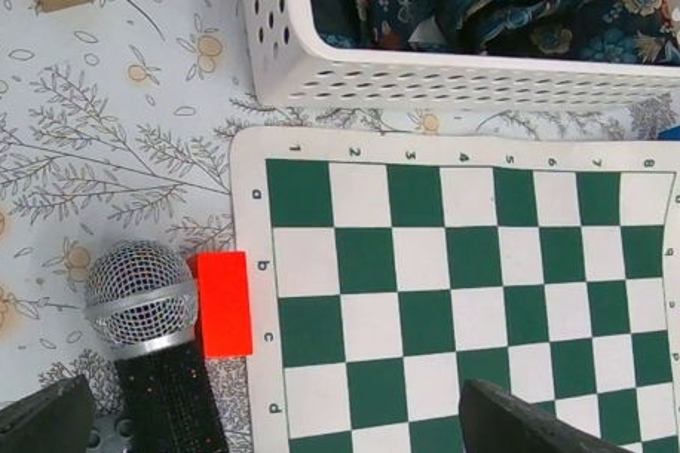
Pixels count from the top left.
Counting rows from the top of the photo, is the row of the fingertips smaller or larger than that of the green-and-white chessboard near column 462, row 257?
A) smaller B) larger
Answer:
B)
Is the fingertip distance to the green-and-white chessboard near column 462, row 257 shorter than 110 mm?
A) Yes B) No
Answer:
B)
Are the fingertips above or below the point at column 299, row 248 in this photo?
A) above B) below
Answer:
B)
